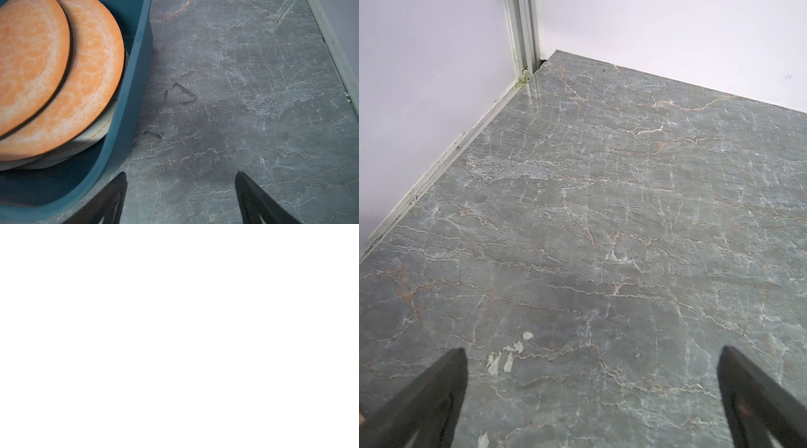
How much farther from the viewer is the surface at (78, 45) than the box wall at (134, 64), in cm? Reply in plain English. Roughly 4.2 cm.
Farther one, the surface at (244, 44) or the surface at (260, 127)? Reply in plain English. The surface at (244, 44).
Estimate the true distance between the box wall at (134, 64) and the surface at (112, 101). [cm] Reply in plain English. I'd say 7.0 cm.
Say how far the surface at (78, 173) is from the surface at (79, 162). [cm] Reply in plain English. ~1.2 cm
